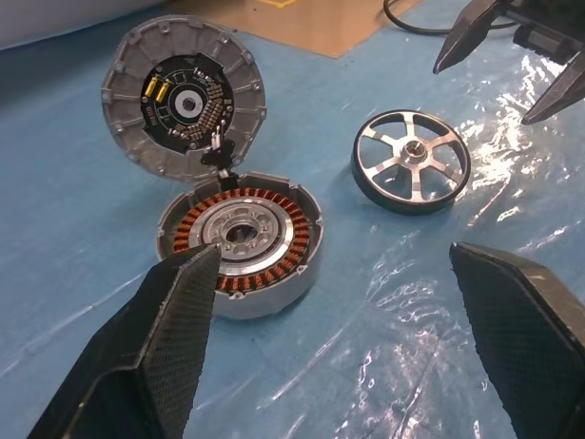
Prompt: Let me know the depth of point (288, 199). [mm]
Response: 234 millimeters

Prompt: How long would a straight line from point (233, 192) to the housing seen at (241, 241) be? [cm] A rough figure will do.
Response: 4 centimeters

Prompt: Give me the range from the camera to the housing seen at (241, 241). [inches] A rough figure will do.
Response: 8 inches

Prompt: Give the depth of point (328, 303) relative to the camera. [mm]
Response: 215 millimeters

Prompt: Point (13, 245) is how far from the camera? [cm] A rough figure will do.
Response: 25 centimeters

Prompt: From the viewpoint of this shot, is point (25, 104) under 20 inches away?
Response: Yep

